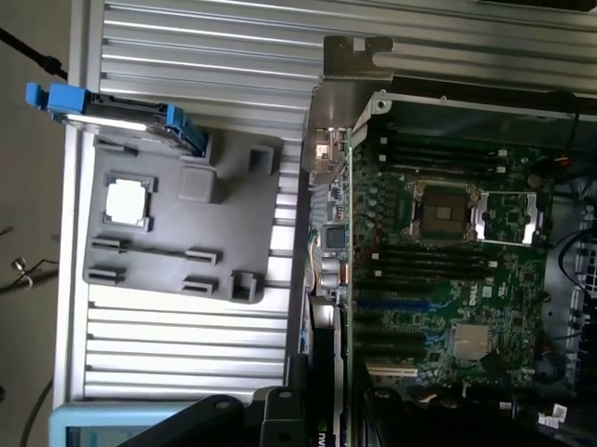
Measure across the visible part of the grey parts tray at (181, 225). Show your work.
Actual span ≈ 21.6 cm
Opposite edges: (91, 199), (273, 221)
Apparent span = √((273 − 91)² + (221 − 199)²) = 183 px
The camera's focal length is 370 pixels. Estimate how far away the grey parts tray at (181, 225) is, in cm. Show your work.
Depth = focal length × actual span ÷ apparent span = 370 × 21.6 ÷ 183 = 43.7 cm
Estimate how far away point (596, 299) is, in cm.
45.6
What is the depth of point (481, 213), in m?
0.441
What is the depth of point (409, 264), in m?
0.447
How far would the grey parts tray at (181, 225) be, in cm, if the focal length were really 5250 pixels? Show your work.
Depth = focal length × actual span ÷ apparent span = 5250 × 21.6 ÷ 183 = 619.7 cm
